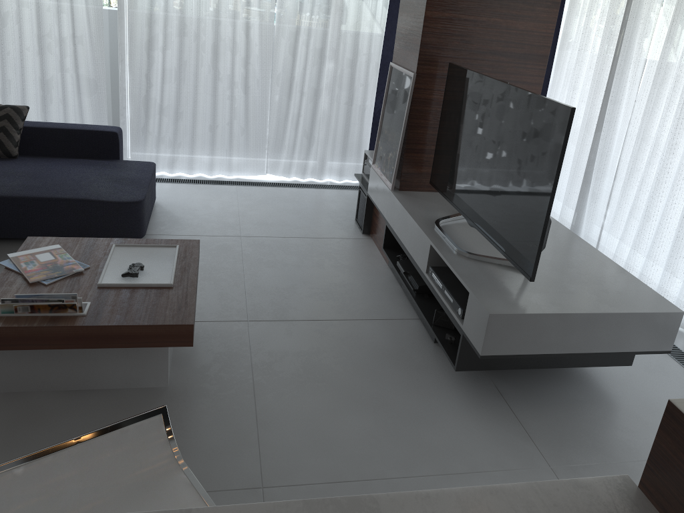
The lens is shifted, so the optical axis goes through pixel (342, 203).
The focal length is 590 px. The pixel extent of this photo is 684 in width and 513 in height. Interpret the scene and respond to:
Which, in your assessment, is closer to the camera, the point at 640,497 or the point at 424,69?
the point at 640,497

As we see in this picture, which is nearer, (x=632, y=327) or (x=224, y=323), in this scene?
(x=632, y=327)

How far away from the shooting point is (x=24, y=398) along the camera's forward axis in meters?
2.27

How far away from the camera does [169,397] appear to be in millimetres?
2365

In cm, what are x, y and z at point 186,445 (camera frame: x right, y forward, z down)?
(-56, 213, 87)

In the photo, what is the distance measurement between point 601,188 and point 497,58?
1.34 meters

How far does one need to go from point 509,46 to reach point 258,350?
2172 mm

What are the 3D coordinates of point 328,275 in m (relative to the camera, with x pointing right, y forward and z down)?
(-0.08, 3.52, 0.43)

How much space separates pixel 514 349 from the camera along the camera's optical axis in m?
2.33

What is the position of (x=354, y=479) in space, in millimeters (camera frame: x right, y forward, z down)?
(43, 2065, 964)

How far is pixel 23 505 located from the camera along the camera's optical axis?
108 centimetres

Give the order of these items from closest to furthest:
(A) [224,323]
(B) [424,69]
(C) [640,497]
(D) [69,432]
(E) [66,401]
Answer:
(C) [640,497] < (D) [69,432] < (E) [66,401] < (A) [224,323] < (B) [424,69]

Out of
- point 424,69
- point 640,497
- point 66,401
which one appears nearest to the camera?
point 640,497

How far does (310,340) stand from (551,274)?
3.80 ft

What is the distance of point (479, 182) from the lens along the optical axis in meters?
2.83

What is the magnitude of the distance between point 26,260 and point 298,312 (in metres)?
1.30

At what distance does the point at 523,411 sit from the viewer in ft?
8.25

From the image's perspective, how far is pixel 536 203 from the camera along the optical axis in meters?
2.33

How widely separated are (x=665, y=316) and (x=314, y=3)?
11.3 feet

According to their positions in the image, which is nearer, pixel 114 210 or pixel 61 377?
pixel 61 377

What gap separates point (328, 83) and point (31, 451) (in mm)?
3602

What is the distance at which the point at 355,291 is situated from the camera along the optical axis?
3364 millimetres

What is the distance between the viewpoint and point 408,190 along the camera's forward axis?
3575mm
